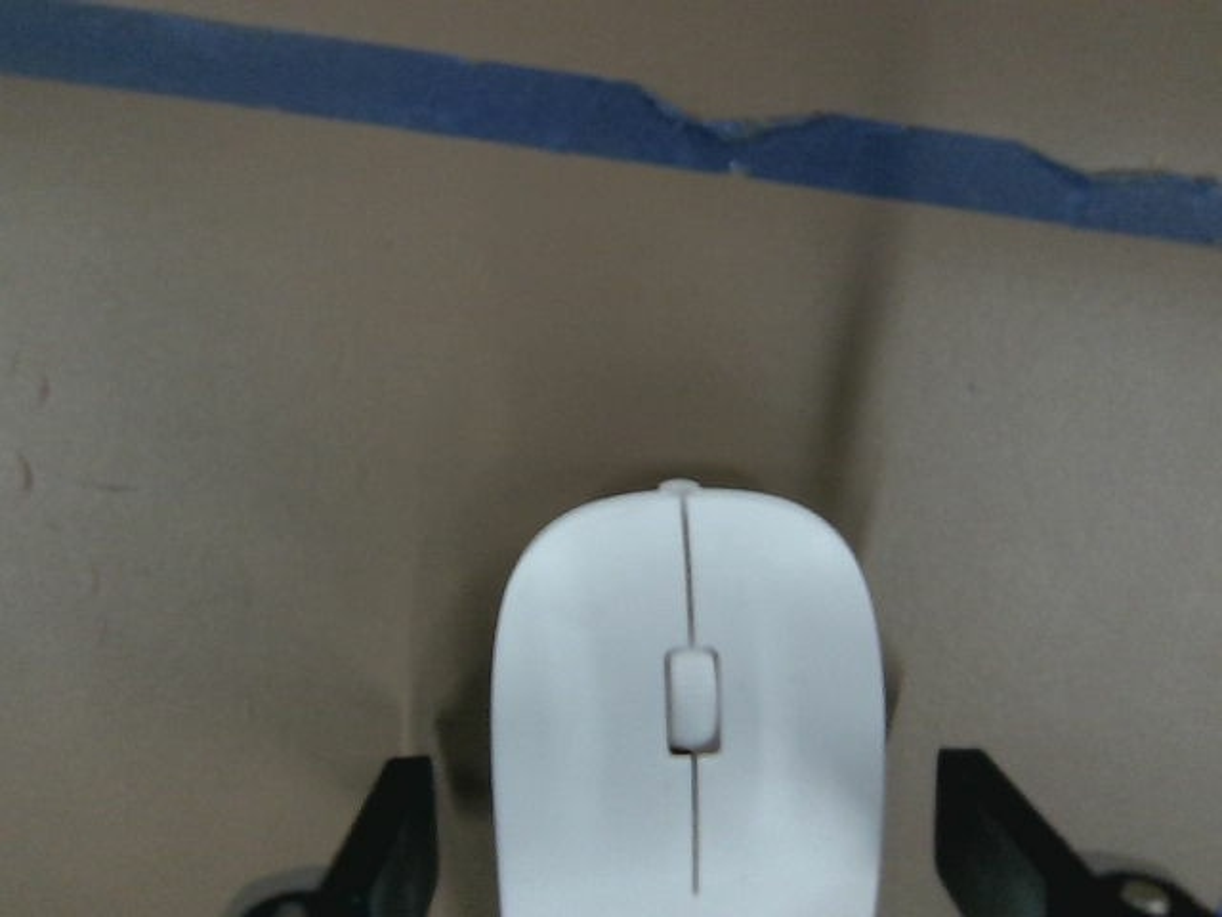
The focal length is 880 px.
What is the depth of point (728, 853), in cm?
12.9
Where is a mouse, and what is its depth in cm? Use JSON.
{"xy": [690, 730], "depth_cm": 12.5}
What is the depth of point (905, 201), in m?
0.123
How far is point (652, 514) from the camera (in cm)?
12.4
